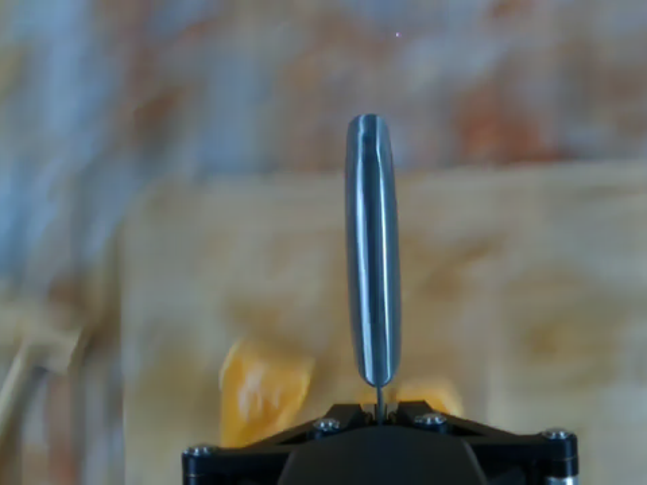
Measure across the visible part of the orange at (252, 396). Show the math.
Actual size: about 4.8 cm
Endpoints: (220, 388), (299, 408)
Size in the image = sqrt((299 - 220)^2 + (408 - 388)^2) = 81 px
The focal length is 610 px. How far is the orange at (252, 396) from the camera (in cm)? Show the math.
Distance from the camera = focal length * actual size / size in the image = 610 * 4.8 / 81 = 36.1 cm
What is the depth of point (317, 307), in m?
0.376
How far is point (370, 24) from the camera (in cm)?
41.3
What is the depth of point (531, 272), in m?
0.381
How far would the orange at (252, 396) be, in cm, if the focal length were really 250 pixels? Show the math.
Distance from the camera = focal length * actual size / size in the image = 250 * 4.8 / 81 = 14.8 cm
